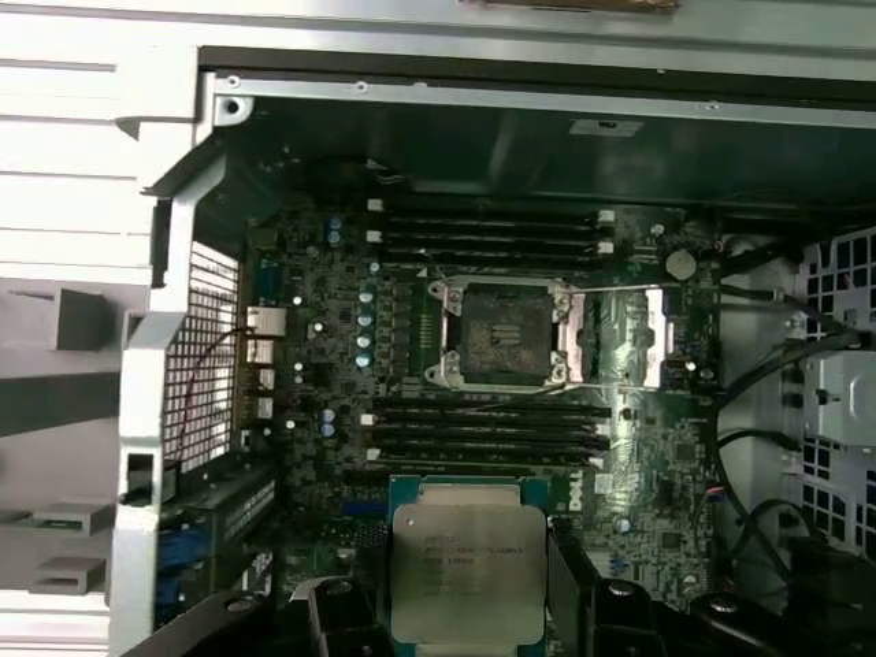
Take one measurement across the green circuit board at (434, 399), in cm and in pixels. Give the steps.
Real size ≈ 28.3 cm
Edges: (274, 395), (707, 407)
Size in the image = √((707 - 274)² + (407 - 395)²) = 433 px
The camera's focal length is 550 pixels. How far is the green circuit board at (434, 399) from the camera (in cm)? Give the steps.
Distance from the camera = focal length × real size / size in the image = 550 × 28.3 / 433 = 35.9 cm
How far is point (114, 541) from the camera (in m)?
0.20
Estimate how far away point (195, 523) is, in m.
0.24
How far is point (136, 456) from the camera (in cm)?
20.3
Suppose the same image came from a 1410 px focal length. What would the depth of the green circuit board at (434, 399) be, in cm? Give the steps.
Distance from the camera = focal length × real size / size in the image = 1410 × 28.3 / 433 = 92.2 cm
